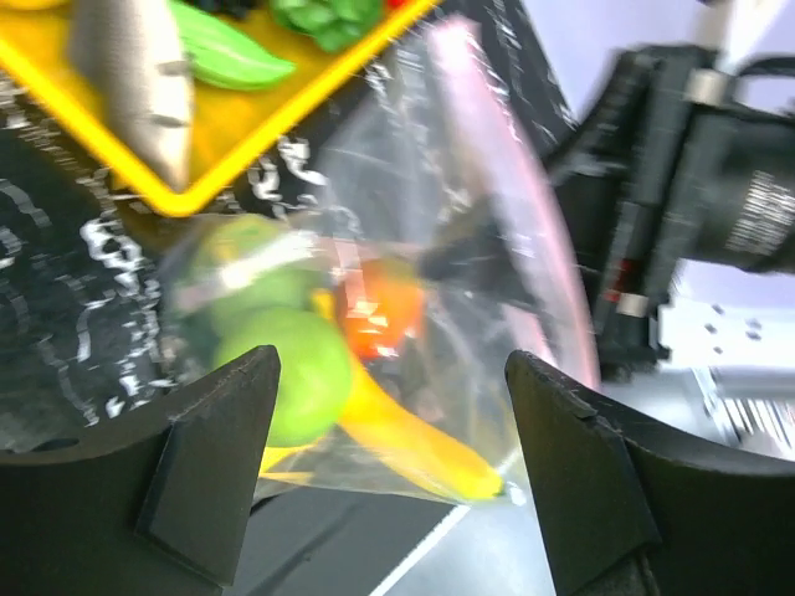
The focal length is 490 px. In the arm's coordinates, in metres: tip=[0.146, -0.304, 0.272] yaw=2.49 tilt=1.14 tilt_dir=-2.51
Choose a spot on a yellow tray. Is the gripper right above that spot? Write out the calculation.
Yellow tray: at (239, 123)
Where the gripper would land: (217, 381)
Gap right in the picture ≈ -0.001 m
Gap up in the picture ≈ 0.213 m
Picture right, in the arm's axes = (cos(yaw), sin(yaw)) = (cos(2.49), sin(2.49)) = (-0.795, 0.606)
Picture up, in the arm's axes = (-sin(yaw), cos(yaw)) = (-0.606, -0.795)
Move = gap right * picture right + gap up * picture up = -0.001 * (-0.795, 0.606) + 0.213 * (-0.606, -0.795) = (-0.128, -0.170) m
New position = tip + move = (0.146, -0.304) + (-0.128, -0.170) = (0.018, -0.474) m
Length of the move = sqrt((-0.128)^2 + (-0.170)^2) = 0.213 m
Lined up (within 0.02 m)? 0.213 >= 0.02, so no
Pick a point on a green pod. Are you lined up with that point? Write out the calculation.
Green pod: at (227, 61)
Where the gripper would land: (217, 381)
Gap right in the picture ≈ -0.022 m, after correcting for the viewing angle (in raw pixels, the point is right of the landing spot)
Gap up in the picture ≈ 0.236 m
Picture right, in the arm's axes = (cos(yaw), sin(yaw)) = (cos(2.49), sin(2.49)) = (-0.795, 0.606)
Picture up, in the arm's axes = (-sin(yaw), cos(yaw)) = (-0.606, -0.795)
Move = gap right * picture right + gap up * picture up = -0.022 * (-0.795, 0.606) + 0.236 * (-0.606, -0.795) = (-0.126, -0.201) m
New position = tip + move = (0.146, -0.304) + (-0.126, -0.201) = (0.020, -0.505) m
Length of the move = sqrt((-0.126)^2 + (-0.201)^2) = 0.237 m
Lined up (within 0.02 m)? 0.237 >= 0.02, so no
